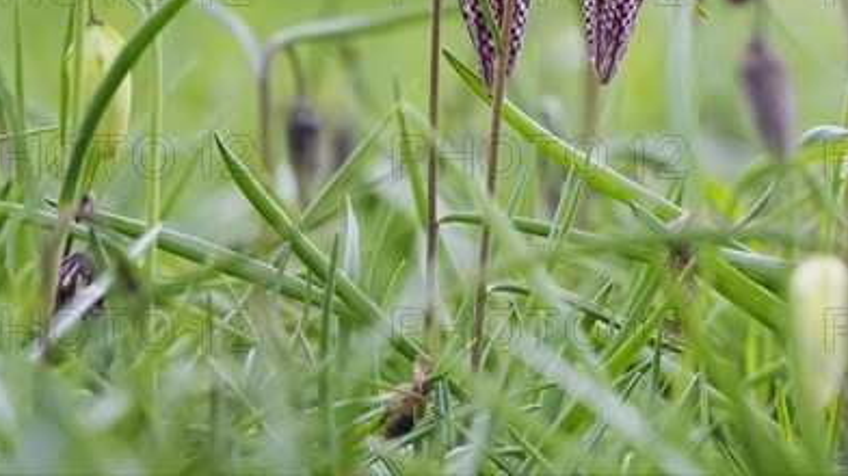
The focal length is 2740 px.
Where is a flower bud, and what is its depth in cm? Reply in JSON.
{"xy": [820, 325], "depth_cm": 59.8}
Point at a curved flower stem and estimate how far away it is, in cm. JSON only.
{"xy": [505, 70], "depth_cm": 69.8}
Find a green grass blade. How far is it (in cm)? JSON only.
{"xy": [148, 40], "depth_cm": 64.6}
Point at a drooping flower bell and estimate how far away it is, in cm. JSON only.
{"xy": [611, 5], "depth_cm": 71.3}
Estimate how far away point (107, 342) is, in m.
0.704
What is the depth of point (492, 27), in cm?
69.3
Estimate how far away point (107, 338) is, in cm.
70.5
